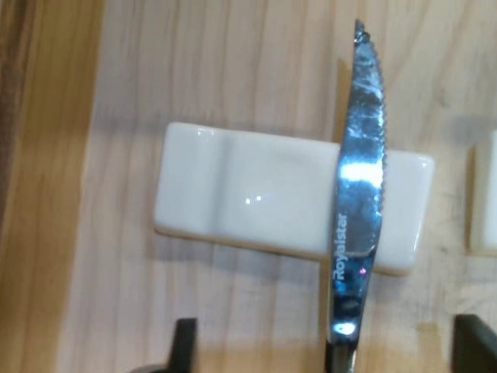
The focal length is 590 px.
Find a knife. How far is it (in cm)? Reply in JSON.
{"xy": [358, 186], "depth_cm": 21.9}
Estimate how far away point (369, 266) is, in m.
0.220
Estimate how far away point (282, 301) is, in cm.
23.8
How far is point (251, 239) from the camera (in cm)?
23.1
